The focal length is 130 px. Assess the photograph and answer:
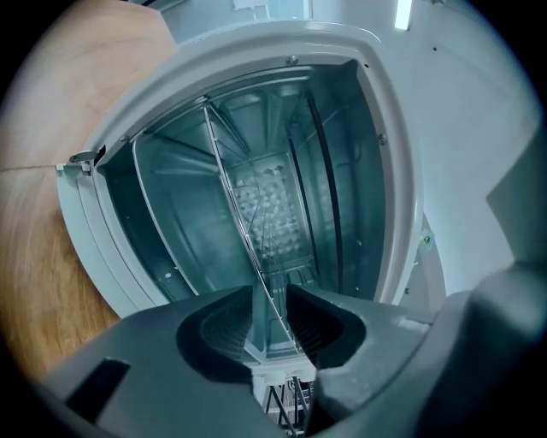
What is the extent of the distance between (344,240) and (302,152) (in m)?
0.173

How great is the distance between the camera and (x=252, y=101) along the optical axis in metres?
0.078

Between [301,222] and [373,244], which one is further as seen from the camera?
[301,222]

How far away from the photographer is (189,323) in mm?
42

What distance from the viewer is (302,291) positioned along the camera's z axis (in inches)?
3.26

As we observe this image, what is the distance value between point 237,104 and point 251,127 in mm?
50

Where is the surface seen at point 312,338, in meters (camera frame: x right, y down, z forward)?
(0.025, 0.075, 0.063)

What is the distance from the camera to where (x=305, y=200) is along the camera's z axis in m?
0.259

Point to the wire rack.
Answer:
(232,188)

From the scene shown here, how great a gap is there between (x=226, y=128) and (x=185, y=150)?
0.052 metres

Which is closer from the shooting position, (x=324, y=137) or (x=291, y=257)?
(x=324, y=137)

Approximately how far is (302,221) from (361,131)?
269mm

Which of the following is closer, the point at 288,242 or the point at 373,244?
the point at 373,244

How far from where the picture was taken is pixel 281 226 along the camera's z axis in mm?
335

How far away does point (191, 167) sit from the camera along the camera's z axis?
14.0 centimetres

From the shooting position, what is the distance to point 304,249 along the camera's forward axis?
35.5cm

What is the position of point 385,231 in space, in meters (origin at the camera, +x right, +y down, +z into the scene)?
(0.087, 0.008, 0.080)

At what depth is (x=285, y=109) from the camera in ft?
0.333
